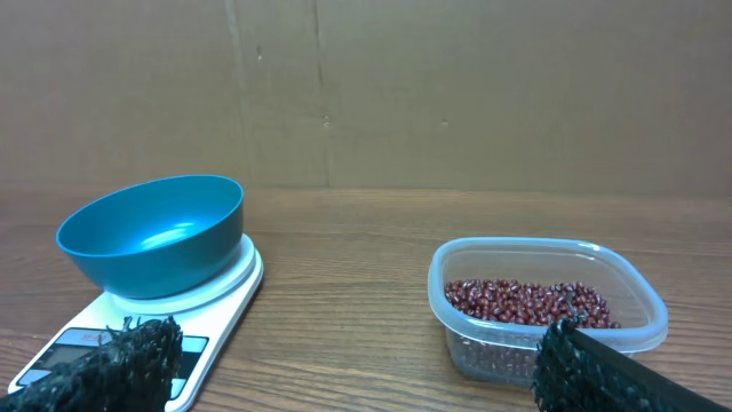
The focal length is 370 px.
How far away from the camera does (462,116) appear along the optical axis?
0.563 meters

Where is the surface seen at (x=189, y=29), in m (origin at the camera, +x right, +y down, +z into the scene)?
(-0.274, -0.276, 0.581)

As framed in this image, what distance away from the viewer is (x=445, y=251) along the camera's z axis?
12.63 inches

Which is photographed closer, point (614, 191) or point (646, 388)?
point (646, 388)

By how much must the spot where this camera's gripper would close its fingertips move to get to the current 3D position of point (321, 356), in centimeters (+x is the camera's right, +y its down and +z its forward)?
(-3.5, 9.6, 22.4)

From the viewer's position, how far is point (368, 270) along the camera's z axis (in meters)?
0.426

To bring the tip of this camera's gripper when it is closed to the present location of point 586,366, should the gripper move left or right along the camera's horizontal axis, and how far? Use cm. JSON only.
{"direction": "right", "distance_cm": 4.8}

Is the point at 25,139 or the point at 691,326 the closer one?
the point at 691,326

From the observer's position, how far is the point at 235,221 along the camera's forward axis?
0.356 m

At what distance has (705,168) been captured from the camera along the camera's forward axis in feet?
1.742

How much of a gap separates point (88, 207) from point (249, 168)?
11.99 inches

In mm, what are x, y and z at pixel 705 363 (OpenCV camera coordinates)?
(269, 125, 290)

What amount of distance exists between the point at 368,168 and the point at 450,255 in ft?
1.065

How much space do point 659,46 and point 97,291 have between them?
75.7cm

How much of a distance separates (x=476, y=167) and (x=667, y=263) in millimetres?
272

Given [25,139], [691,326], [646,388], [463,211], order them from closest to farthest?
[646,388], [691,326], [463,211], [25,139]

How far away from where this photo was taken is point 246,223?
54.6 centimetres

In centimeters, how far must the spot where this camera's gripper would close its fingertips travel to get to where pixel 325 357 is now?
24.4

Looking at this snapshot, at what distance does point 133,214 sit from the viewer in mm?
415

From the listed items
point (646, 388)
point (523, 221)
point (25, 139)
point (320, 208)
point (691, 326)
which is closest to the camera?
point (646, 388)

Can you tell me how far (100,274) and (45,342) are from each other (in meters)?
0.118

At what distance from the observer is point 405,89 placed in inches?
22.15

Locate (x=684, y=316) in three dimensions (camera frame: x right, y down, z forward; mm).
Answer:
(292, 102, 334)

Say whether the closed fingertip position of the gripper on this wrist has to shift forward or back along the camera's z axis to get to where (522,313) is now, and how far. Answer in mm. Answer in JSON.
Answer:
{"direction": "forward", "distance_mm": 198}

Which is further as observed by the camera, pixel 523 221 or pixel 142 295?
pixel 523 221

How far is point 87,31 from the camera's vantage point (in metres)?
0.610

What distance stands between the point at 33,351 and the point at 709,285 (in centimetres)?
65.6
